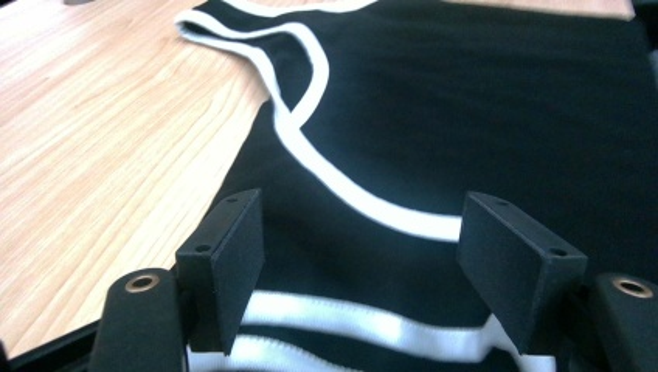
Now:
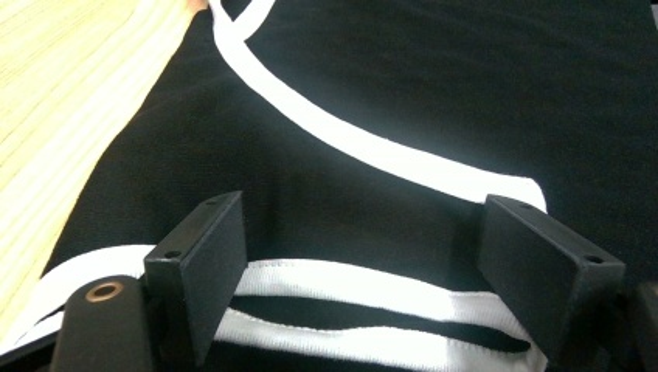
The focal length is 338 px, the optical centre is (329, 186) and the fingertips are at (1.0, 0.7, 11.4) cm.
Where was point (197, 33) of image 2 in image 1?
[262, 121]
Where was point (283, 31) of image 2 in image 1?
[331, 117]
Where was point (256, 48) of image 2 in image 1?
[309, 133]
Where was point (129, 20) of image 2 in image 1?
[208, 111]
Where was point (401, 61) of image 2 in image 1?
[431, 140]
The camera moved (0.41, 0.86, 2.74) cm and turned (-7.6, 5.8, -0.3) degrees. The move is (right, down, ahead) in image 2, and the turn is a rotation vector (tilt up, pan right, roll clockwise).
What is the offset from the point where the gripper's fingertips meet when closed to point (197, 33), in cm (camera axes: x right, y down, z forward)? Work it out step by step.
Match in image 1: (262, 121)
Lens distortion: small
Without the rotation = (262, 121) rotated by (7.6, -5.8, 0.3) degrees = (223, 70)
Shift in y = 70 − 33 = 37 px
Pixels from centre = 70 − 186 = -116 px
Depth = (focal length × move down − pixels from centre × move ahead) / shift = (338 × 0.86 − (-116) × 2.74) / 37 = (290.68 − (-317.84)) / 37 = 608.52 / 37 = 16.4 cm
Right of the camera = (x − centre x) × depth / focal length = (197 − 329) × 16.4 / 338 = -6.4 cm
Down from the camera = (y − centre y) × depth / focal length = (33 − 186) × 16.4 / 338 = -7.4 cm
From the fingertips = (right, down, depth) − fingertips = (-6.4, -7.4, 16.4) − (1.0, 0.7, 11.4) = (-7.4, -8.1, 5.0) cm
If I closed now, would that point be between the fingertips? no
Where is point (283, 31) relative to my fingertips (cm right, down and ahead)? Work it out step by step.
Match in image 1: (331, 117)
Lens distortion: small
Without the rotation = (331, 117) rotated by (7.6, -5.8, 0.3) degrees = (297, 68)
Shift in y = 68 − 31 = 37 px
Pixels from centre = 68 − 186 = -118 px
Depth = (focal length × move down − pixels from centre × move ahead) / shift = (338 × 0.86 − (-118) × 2.74) / 37 = (290.68 − (-323.32)) / 37 = 614 / 37 = 16.6 cm
Right of the camera = (x − centre x) × depth / focal length = (283 − 329) × 16.6 / 338 = -2.3 cm
Down from the camera = (y − centre y) × depth / focal length = (31 − 186) × 16.6 / 338 = -7.6 cm
From the fingertips = (right, down, depth) − fingertips = (-2.3, -7.6, 16.6) − (1.0, 0.7, 11.4) = (-3.3, -8.3, 5.2) cm
If I closed now, would that point be between the fingertips? no
